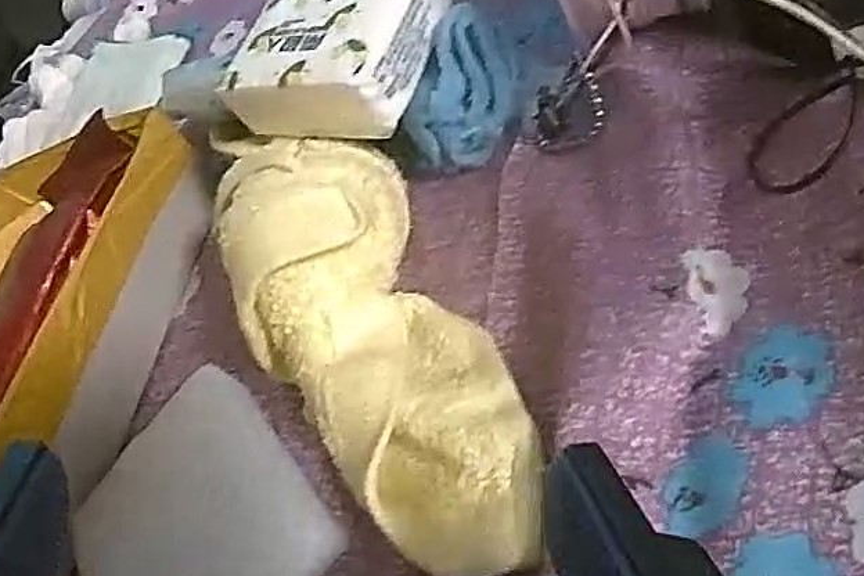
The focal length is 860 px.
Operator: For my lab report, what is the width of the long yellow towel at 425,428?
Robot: 4 centimetres or so.
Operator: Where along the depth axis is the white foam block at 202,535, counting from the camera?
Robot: Depth: 20 centimetres.
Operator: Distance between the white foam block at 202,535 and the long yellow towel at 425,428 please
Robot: That's roughly 7 centimetres.
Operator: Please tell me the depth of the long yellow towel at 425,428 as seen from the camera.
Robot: Close to 17 centimetres.
